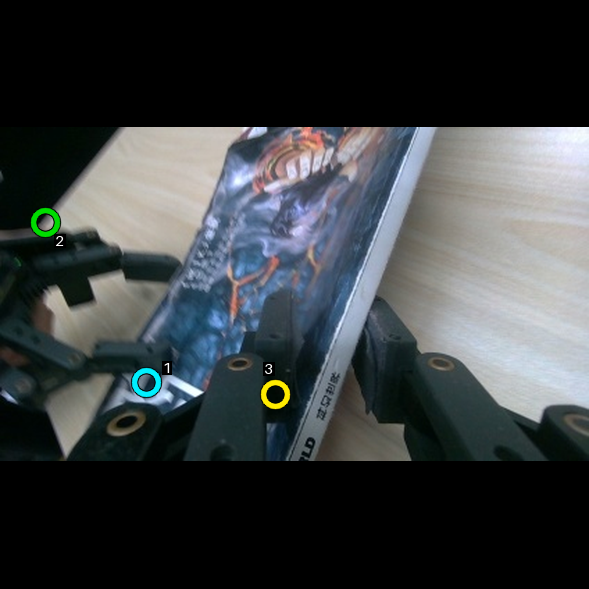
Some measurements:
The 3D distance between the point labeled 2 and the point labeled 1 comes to 41 cm.
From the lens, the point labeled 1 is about 19 cm away.
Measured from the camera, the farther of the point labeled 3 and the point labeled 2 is the point labeled 2.
